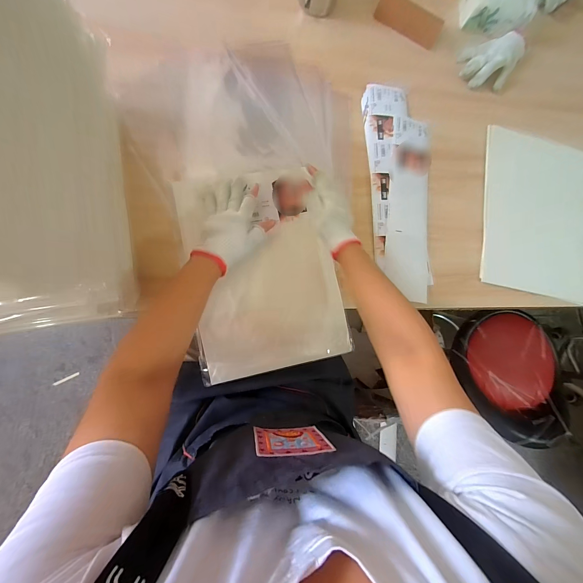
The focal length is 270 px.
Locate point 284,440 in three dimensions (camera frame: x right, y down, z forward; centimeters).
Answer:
(-0.8, 16.5, 30.0)

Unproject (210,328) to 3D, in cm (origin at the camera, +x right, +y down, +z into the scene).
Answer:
(-14.2, 6.5, 47.8)

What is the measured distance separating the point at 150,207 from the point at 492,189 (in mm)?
995

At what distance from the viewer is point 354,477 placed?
0.245m

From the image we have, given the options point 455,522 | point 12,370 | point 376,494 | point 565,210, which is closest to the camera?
point 455,522

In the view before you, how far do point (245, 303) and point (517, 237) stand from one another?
83.0cm

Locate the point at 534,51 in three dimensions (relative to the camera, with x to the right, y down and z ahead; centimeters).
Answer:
(72.1, -71.3, 80.5)

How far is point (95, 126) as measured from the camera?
36.3cm

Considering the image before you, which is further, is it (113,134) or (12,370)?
(12,370)

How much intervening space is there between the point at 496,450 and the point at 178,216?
533mm

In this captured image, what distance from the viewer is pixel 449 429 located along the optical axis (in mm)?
255

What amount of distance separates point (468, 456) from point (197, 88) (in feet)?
2.312

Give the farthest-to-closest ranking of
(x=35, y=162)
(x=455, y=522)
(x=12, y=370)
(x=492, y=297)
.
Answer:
(x=12, y=370) → (x=492, y=297) → (x=35, y=162) → (x=455, y=522)

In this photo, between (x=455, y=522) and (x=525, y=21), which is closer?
(x=455, y=522)

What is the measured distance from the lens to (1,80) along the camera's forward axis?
0.751 feet

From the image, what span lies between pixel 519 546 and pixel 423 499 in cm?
5.8

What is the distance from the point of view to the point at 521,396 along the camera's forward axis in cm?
80.8

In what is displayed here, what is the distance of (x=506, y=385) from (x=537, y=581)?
83.6cm

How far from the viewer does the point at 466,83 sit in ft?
2.001

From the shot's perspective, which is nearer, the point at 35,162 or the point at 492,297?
the point at 35,162

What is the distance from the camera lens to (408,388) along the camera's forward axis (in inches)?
12.88

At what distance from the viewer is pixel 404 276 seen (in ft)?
1.712

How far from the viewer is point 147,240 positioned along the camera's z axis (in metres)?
0.454
